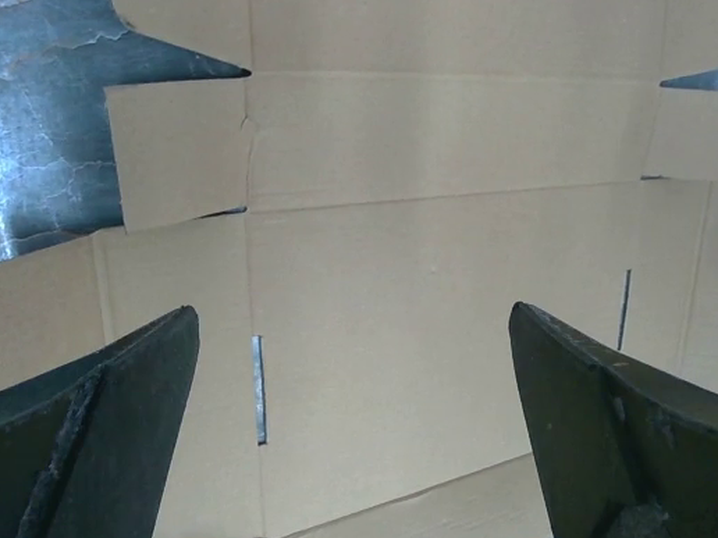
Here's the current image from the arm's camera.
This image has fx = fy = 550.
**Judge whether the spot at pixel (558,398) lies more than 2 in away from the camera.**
Yes

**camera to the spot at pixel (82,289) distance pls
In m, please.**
The camera is 0.222 m from the spot at pixel (82,289).

